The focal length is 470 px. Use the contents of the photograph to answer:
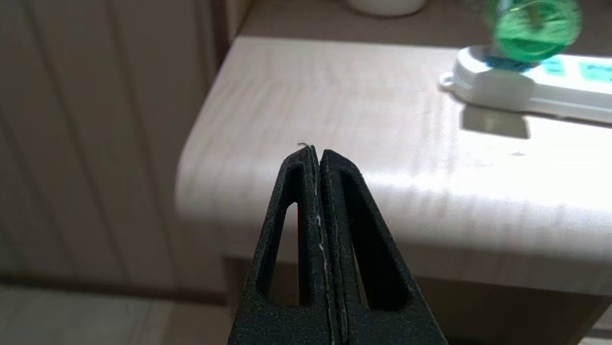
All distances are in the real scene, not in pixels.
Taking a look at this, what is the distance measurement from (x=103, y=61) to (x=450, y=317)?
79.2cm

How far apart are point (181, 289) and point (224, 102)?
0.829m

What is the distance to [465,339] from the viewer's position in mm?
982

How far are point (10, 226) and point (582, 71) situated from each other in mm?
1086

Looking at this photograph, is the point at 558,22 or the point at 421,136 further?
the point at 421,136

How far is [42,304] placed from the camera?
107.9cm

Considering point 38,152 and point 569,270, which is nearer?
point 569,270

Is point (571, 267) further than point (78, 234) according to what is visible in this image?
No

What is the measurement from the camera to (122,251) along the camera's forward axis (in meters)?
1.018

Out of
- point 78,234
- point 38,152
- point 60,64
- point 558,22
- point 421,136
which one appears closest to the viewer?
point 558,22

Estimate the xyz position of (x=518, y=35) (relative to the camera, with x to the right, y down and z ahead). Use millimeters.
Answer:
(132, -85, 302)

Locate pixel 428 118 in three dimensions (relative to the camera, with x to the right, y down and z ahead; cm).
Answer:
(9.1, -4.0, 35.7)

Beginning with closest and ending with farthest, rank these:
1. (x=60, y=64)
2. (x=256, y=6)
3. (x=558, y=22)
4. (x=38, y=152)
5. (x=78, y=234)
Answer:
(x=558, y=22) → (x=256, y=6) → (x=60, y=64) → (x=38, y=152) → (x=78, y=234)

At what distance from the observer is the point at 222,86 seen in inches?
15.23

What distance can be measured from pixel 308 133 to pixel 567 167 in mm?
175

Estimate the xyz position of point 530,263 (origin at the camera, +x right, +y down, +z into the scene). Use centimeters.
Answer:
(14.3, 5.8, 30.7)

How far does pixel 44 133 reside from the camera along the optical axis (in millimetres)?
803

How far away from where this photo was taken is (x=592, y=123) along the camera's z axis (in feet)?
1.166

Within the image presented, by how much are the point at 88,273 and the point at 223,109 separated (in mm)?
910

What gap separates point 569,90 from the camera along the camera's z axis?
1.129ft

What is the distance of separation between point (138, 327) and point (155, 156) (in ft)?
1.509

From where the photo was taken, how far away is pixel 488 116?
1.182 feet

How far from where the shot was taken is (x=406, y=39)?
45.6cm
